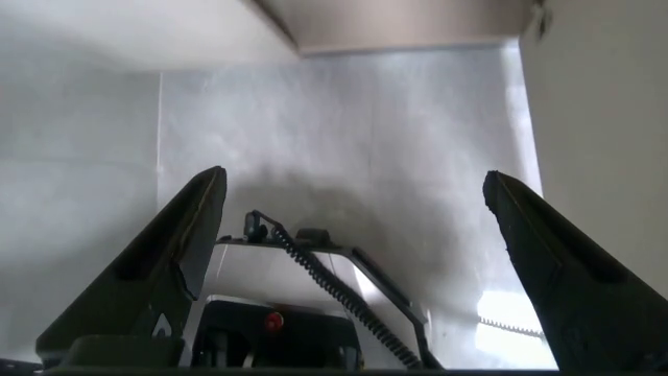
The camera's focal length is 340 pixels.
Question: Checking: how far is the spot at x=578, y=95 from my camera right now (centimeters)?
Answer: Roughly 36.7 centimeters.

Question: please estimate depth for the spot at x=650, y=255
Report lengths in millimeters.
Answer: Somewhere near 279 millimeters.

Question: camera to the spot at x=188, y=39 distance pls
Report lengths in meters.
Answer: Maybe 0.567 meters.

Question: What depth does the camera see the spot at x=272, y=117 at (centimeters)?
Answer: That's 79.7 centimeters.

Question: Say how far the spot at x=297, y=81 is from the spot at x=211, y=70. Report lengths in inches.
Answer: roughly 9.2 inches

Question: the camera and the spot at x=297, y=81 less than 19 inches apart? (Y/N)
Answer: N

